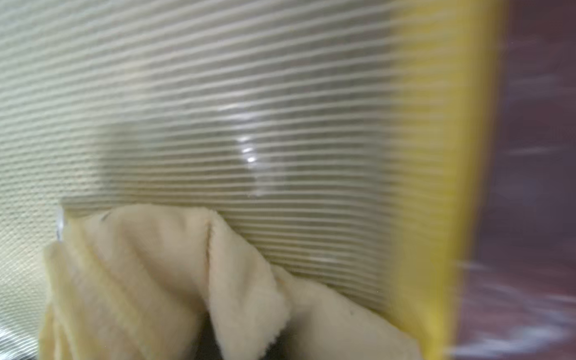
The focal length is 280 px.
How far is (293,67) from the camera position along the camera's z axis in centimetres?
6.5

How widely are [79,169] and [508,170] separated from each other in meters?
0.118

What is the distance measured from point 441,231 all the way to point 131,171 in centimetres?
9.0

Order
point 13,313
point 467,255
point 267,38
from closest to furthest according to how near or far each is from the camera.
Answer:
point 267,38, point 467,255, point 13,313

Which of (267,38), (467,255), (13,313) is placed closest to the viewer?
(267,38)

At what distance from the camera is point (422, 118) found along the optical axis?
0.068m

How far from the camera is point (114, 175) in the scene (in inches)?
3.27

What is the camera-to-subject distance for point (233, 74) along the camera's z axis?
67 mm

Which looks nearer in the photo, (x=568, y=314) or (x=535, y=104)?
(x=535, y=104)

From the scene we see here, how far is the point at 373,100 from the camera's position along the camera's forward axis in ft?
0.221

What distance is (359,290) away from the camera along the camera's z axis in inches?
3.70

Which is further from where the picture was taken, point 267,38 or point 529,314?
point 529,314

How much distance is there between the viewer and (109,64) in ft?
0.222

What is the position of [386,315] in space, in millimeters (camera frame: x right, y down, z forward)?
(29, 39, 97)

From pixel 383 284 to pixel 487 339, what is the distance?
0.032 m

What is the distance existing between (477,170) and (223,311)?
0.223ft

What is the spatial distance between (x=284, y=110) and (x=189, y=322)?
62 millimetres

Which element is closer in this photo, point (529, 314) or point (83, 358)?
point (83, 358)

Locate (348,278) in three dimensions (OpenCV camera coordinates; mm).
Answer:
(17, 28, 93)

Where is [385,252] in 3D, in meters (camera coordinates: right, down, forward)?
(0.026, 0.019, 0.086)

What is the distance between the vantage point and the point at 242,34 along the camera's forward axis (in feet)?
0.207

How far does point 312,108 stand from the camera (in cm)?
6.9

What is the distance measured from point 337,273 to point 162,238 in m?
0.054
